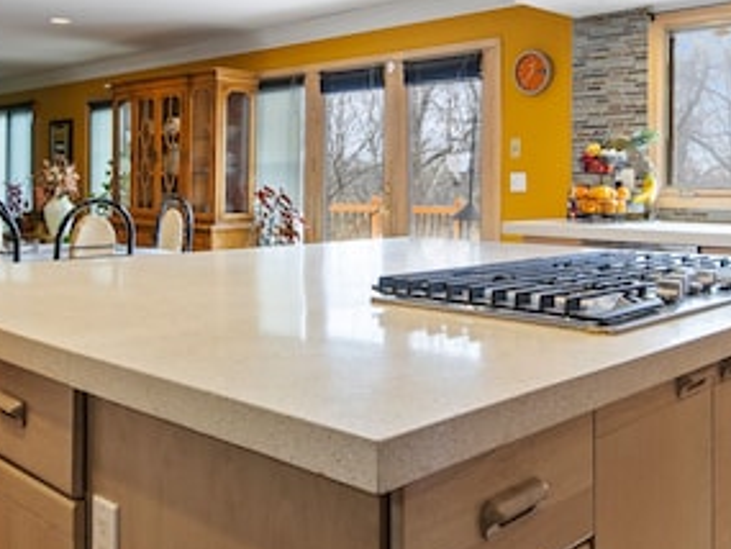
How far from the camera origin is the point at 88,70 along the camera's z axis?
8346 mm

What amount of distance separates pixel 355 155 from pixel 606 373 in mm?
5034

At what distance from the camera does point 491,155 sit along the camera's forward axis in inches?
200

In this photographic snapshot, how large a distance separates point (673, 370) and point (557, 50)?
3.87 meters

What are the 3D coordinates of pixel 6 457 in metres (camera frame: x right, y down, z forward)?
(-0.57, 0.29, 1.41)

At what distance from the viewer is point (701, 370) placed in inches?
52.1

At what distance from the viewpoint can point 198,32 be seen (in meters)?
6.64

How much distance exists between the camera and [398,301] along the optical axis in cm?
153

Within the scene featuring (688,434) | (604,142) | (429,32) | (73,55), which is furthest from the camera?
(73,55)

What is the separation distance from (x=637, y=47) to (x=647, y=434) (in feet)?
11.9

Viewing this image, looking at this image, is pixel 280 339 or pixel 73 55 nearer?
pixel 280 339

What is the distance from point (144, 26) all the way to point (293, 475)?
6.10 m

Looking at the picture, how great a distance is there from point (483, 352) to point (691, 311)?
45cm

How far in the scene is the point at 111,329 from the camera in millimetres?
1293

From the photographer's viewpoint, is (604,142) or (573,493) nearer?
(573,493)

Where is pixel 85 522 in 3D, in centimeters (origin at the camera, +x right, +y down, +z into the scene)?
(-39, 34, 125)

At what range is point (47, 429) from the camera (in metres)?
1.29

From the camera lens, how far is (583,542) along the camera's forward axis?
108 centimetres

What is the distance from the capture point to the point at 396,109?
5.57m

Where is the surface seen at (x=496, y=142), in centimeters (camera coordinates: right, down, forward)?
(81, -82, 506)

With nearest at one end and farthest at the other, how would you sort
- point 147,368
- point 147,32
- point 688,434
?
point 147,368 < point 688,434 < point 147,32

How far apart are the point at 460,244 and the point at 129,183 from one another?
17.2ft
